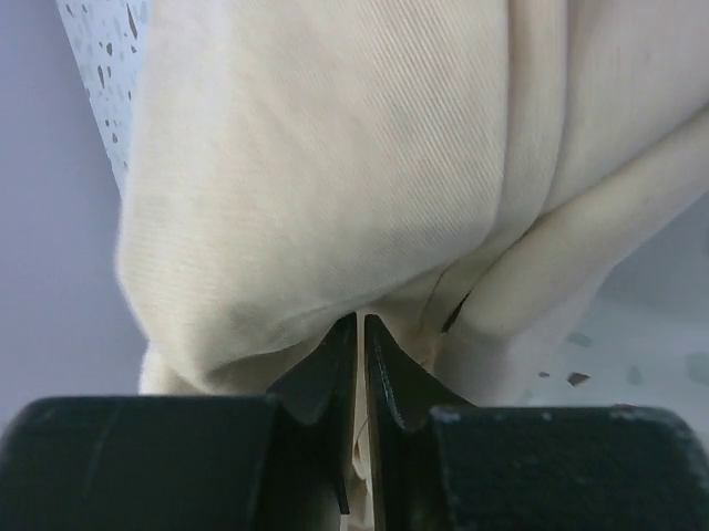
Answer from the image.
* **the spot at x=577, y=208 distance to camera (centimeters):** 11
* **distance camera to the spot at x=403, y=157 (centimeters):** 9
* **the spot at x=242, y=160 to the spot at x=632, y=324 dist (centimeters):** 14
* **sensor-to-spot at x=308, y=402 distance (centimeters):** 8
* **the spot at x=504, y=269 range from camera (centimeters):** 12
